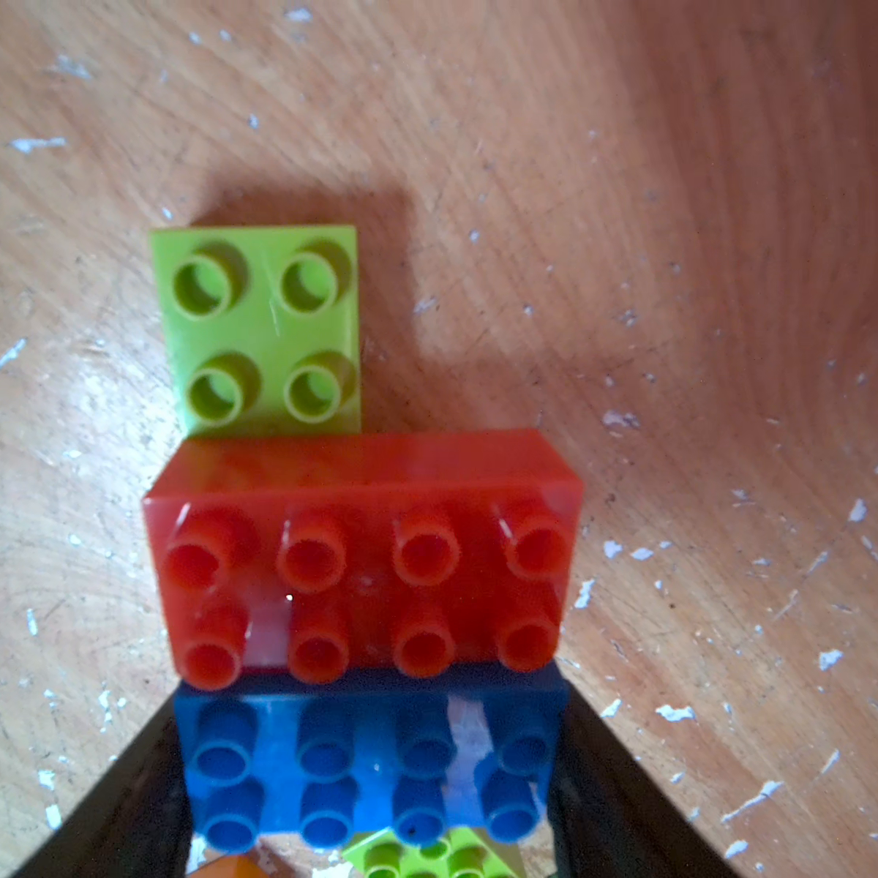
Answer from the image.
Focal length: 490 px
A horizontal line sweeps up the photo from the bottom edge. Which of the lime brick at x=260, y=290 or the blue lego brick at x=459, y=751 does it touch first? the blue lego brick
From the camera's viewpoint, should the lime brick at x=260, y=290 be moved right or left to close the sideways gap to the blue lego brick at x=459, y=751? right
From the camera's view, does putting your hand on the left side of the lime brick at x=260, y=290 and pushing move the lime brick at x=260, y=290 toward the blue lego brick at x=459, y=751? yes
